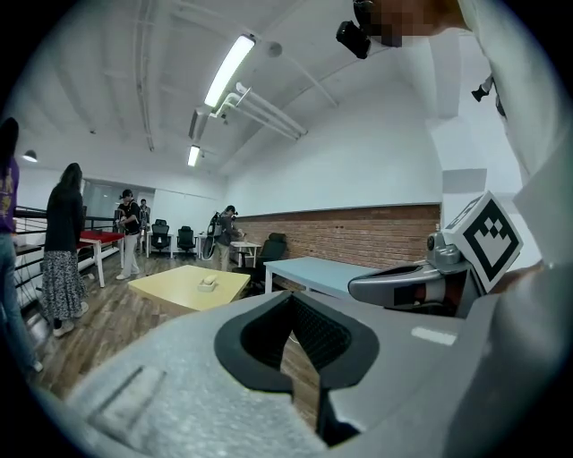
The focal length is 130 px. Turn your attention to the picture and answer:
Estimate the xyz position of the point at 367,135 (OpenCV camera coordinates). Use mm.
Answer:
(969, -1121, 1361)

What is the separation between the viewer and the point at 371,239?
1.40 m

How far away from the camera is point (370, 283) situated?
12.8 centimetres

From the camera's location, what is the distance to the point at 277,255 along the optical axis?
216.7 centimetres

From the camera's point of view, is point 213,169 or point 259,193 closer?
point 259,193

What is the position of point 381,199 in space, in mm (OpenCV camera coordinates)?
(986, -283, 1269)

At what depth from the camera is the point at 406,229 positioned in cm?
114.2

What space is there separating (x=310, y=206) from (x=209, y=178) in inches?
183.90

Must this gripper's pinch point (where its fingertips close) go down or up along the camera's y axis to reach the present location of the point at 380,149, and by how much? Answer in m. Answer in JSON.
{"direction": "up", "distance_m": 0.925}

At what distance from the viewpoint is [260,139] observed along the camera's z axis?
2849mm

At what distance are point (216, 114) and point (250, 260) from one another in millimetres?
3085

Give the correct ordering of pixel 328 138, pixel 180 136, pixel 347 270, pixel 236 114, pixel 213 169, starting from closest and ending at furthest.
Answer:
pixel 347 270
pixel 328 138
pixel 236 114
pixel 180 136
pixel 213 169

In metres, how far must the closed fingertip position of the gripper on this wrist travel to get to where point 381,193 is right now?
1.57

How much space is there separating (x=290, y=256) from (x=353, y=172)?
1.63m

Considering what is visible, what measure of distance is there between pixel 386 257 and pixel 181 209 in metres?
5.71

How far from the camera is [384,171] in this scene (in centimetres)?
124.2

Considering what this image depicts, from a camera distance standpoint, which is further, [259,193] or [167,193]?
[167,193]

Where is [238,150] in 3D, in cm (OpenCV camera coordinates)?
(-141.0, -207.8, 334.3)

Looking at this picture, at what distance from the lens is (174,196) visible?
387.0 centimetres

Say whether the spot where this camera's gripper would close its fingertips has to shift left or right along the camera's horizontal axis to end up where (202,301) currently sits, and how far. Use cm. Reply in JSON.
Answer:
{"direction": "left", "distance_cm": 43.2}

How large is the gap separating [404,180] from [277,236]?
202.9cm

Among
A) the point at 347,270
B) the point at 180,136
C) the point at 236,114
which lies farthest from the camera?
the point at 180,136

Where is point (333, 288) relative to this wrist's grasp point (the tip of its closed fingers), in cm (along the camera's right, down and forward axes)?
(28.2, 36.4, 71.2)

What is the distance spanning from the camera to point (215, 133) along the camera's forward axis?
237.1 cm

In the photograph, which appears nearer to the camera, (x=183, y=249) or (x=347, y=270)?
(x=347, y=270)

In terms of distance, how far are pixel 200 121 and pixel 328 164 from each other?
2285mm

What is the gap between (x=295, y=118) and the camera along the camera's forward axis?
2.17 m
